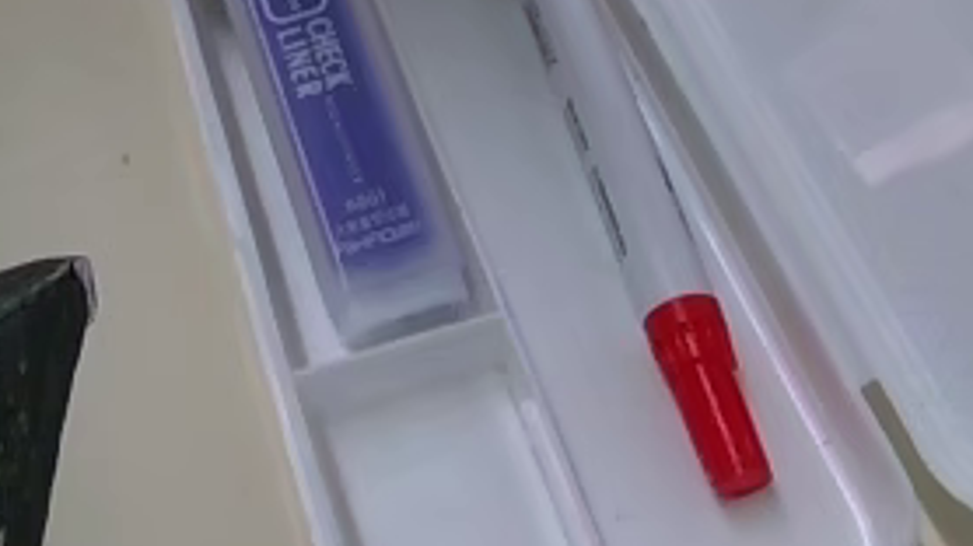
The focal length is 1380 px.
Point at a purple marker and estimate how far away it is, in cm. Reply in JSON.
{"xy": [323, 71], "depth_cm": 25.4}
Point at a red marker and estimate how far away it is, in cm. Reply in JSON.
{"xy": [649, 236], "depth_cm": 24.2}
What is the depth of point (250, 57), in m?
0.259
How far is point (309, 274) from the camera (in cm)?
25.0
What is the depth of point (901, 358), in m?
0.221
